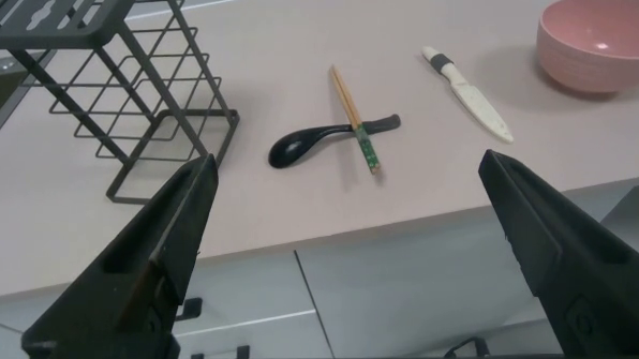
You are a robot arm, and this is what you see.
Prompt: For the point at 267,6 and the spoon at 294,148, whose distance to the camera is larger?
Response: the point at 267,6

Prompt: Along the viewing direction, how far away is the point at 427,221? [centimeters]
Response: ~34cm

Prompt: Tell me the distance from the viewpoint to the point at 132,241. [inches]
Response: ~3in

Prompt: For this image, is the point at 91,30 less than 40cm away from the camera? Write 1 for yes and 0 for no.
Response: 1

